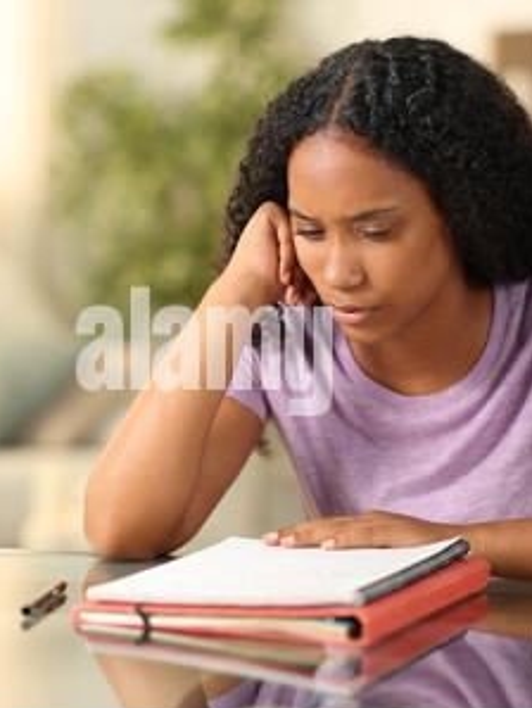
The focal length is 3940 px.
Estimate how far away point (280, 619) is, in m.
3.002
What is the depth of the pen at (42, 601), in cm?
312.8
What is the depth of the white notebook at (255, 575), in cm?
307.7
